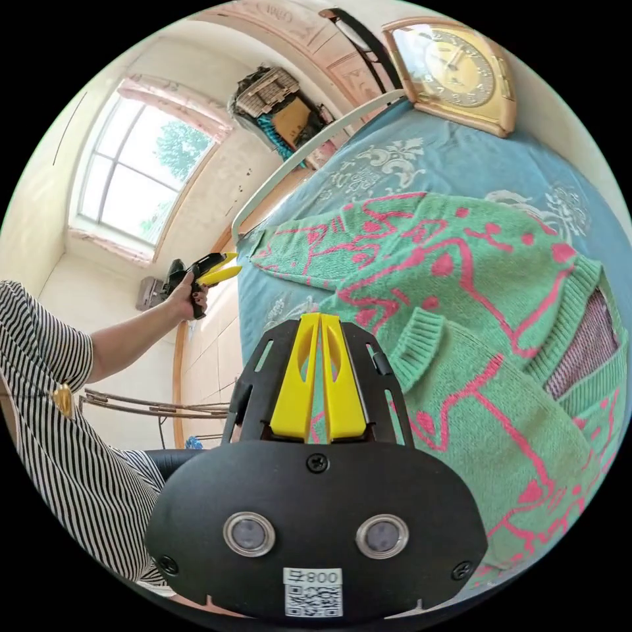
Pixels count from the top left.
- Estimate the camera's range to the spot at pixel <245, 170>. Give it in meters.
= 1.709
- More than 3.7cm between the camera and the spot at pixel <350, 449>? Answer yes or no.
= yes
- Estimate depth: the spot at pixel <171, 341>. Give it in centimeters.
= 269.2
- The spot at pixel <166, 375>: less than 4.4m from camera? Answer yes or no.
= yes
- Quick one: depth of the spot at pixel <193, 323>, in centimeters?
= 256.3
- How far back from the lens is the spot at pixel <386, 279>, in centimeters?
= 21.5
